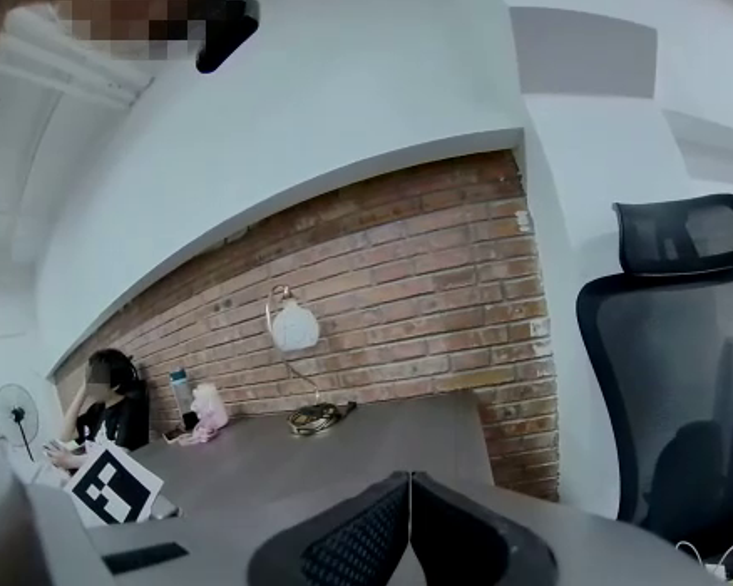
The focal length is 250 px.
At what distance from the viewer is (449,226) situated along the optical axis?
0.699m

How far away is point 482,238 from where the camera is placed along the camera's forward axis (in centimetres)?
66.5

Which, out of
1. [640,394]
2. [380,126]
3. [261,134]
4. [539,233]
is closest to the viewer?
[640,394]

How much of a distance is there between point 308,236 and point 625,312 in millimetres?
849

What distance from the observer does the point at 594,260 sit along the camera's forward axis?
0.401 metres

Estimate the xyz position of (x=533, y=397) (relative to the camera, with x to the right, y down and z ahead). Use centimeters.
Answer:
(47.1, 28.7, 57.6)

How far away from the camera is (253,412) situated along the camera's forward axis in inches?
35.20

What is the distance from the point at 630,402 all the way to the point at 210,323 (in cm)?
129.6

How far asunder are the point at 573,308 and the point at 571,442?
14.50 inches

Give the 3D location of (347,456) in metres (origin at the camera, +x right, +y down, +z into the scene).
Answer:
(-0.050, 0.319, 0.441)

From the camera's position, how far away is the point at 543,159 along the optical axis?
473 millimetres

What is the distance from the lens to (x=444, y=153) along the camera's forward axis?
0.643 metres

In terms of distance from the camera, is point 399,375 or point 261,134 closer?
point 399,375

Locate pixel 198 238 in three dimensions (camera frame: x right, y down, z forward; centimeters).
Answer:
(-58.8, -20.6, 85.2)

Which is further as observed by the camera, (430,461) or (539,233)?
(539,233)

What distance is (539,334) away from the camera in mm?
589

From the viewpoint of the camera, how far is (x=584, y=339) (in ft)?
1.051

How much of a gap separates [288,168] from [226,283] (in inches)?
19.60

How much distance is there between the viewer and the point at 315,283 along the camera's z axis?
82.6 cm

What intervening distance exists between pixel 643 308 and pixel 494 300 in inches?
15.09

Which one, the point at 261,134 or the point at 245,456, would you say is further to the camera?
the point at 261,134

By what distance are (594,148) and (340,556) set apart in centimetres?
75.5

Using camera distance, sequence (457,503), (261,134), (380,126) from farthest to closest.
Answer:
(261,134) > (380,126) > (457,503)
